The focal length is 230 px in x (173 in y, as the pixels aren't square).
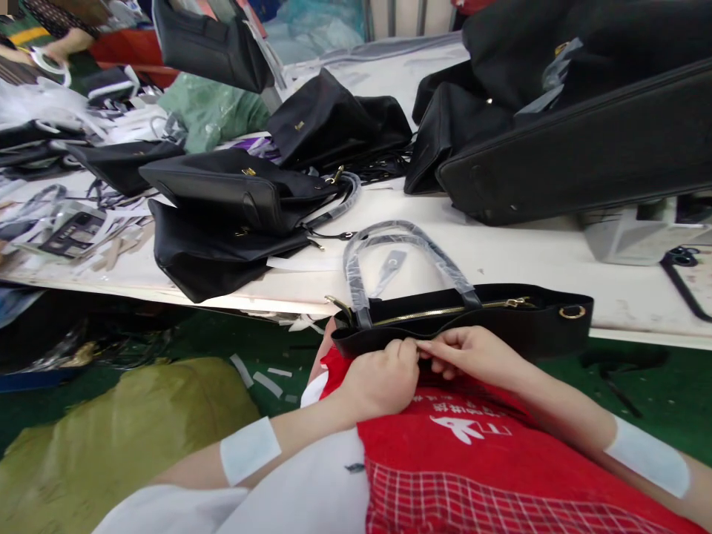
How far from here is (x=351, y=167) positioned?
0.64 m

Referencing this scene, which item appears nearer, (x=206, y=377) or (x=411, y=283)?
(x=411, y=283)

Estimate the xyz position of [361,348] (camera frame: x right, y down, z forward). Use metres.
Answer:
(0.007, 0.149, 0.322)

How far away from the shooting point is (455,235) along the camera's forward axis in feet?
1.51

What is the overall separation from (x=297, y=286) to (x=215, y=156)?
441 millimetres

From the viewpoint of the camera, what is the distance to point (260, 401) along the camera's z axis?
0.97m

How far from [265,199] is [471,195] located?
355 millimetres

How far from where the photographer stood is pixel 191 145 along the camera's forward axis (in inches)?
30.98

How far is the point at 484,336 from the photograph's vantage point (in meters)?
0.28

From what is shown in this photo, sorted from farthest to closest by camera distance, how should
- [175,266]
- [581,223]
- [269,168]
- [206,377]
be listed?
[206,377] → [269,168] → [581,223] → [175,266]

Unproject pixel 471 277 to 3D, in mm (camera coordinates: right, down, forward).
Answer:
(199, 23, 411)

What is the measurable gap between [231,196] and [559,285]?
1.940ft

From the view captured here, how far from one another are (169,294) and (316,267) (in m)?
0.42

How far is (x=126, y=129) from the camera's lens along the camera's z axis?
972 millimetres

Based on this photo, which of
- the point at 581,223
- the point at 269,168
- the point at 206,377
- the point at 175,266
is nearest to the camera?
the point at 175,266

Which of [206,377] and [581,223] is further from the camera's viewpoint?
[206,377]

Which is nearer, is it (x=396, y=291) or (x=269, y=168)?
(x=396, y=291)

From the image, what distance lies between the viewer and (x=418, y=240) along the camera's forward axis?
431mm

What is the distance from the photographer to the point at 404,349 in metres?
0.29

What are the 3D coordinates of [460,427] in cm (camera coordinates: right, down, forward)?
(9.6, 19.7, 21.9)

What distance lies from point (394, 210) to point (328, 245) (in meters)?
0.18

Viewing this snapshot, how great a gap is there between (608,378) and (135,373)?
173.3 cm

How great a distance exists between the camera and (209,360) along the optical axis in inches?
38.47
